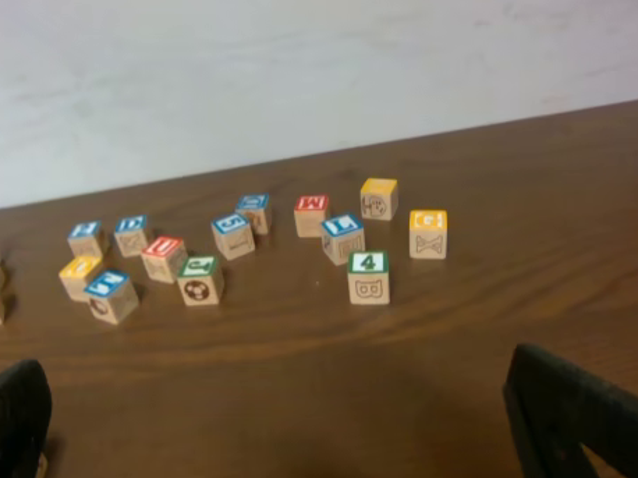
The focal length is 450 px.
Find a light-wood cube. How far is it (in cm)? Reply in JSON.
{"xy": [428, 226], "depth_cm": 37.5}
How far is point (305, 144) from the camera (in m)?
0.61
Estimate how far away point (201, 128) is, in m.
0.60
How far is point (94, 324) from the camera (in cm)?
38.9
